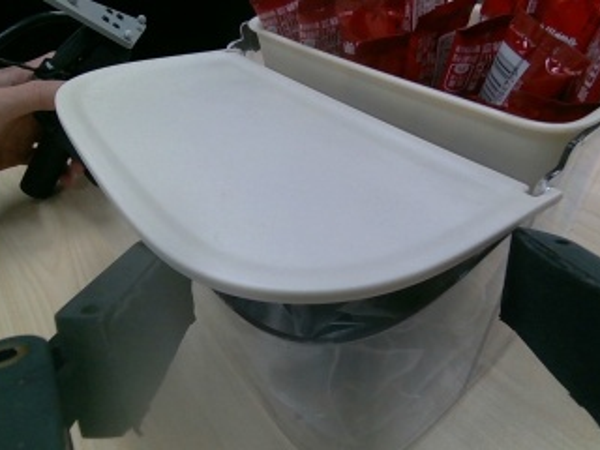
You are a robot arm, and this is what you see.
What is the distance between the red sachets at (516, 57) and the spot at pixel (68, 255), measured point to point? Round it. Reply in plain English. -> approx 12 inches
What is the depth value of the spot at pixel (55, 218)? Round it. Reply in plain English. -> Close to 13 inches.
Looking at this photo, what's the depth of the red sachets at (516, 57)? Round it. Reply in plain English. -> Its depth is about 5 inches.
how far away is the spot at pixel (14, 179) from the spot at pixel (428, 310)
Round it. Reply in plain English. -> Close to 16 inches.
